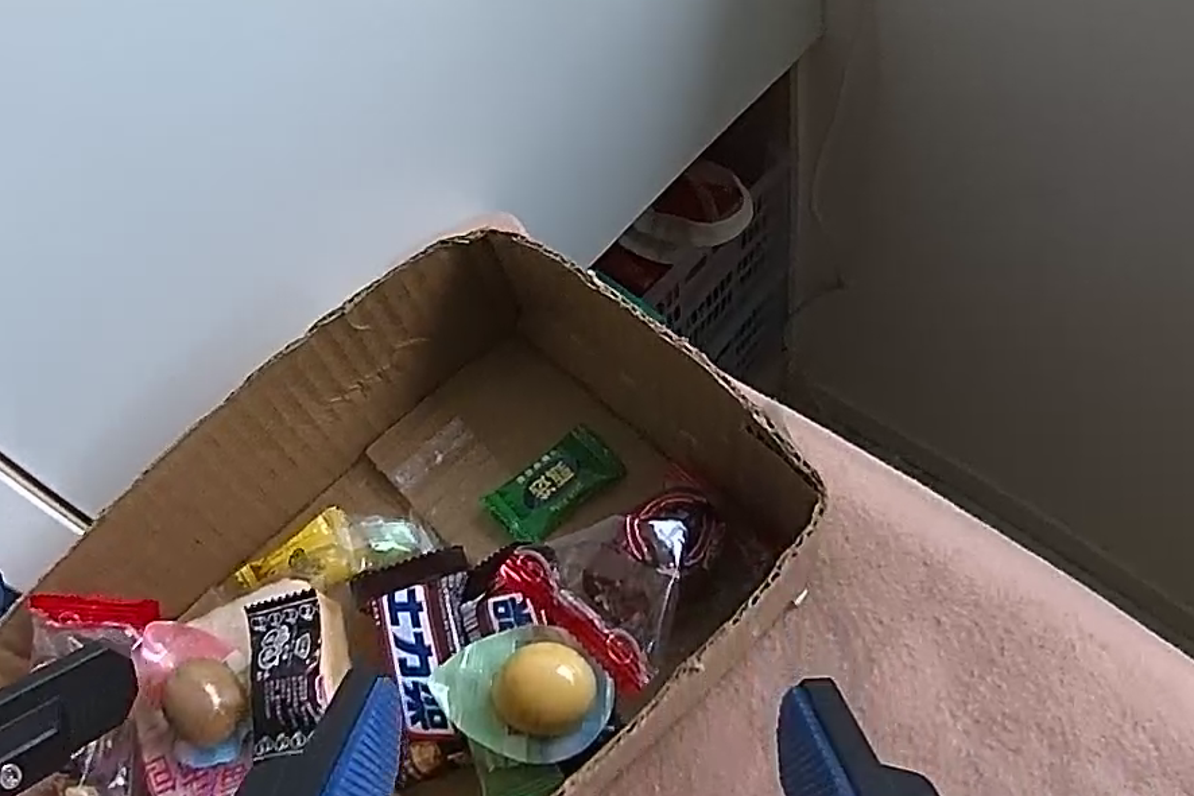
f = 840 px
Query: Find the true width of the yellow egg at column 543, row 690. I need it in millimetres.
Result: 26 mm
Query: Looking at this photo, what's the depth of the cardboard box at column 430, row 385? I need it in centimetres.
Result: 32.2 cm
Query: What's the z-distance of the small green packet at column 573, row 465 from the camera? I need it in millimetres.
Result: 293 mm
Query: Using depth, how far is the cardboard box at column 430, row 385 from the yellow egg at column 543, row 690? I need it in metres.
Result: 0.146 m
